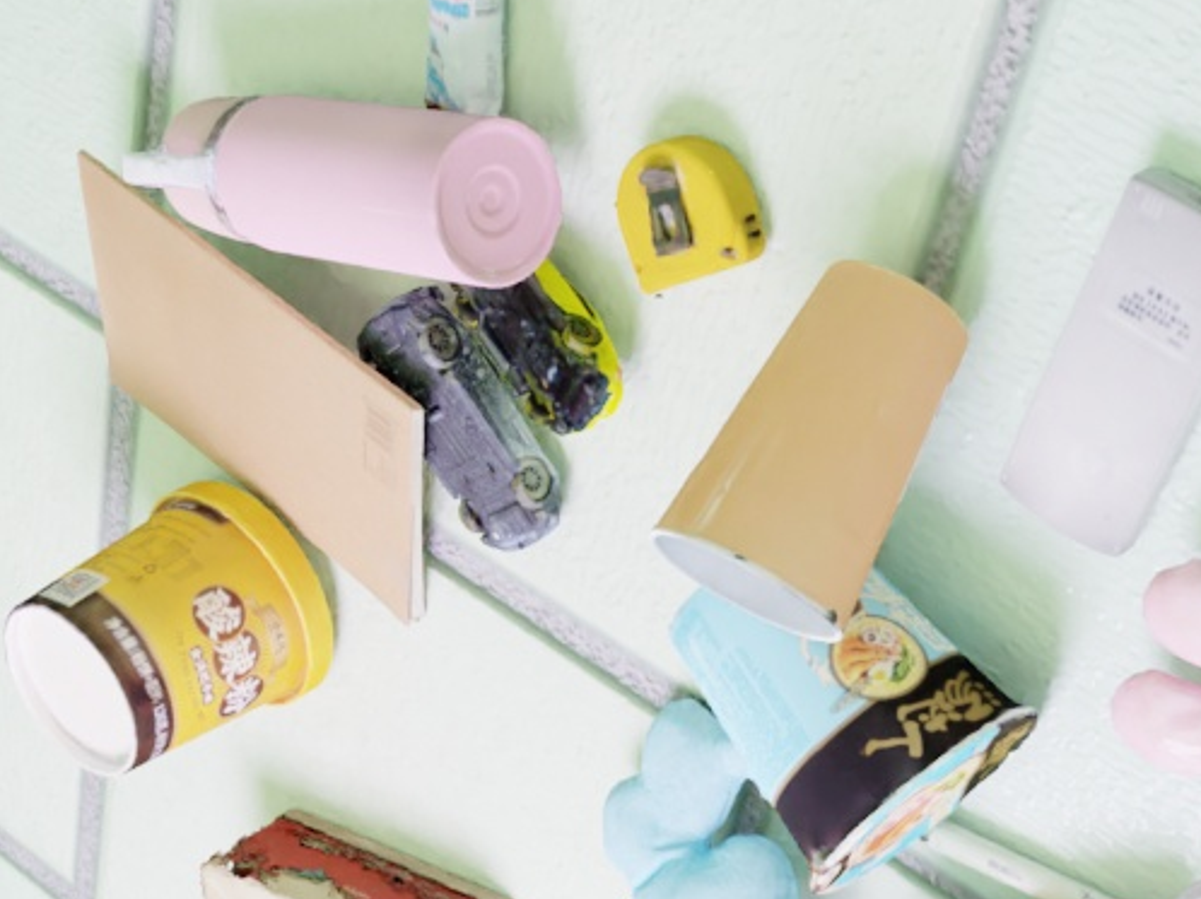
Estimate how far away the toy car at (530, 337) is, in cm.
91.4
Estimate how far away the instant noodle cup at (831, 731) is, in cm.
86.0
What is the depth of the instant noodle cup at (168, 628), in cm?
106.3
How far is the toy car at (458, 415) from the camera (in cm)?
95.7
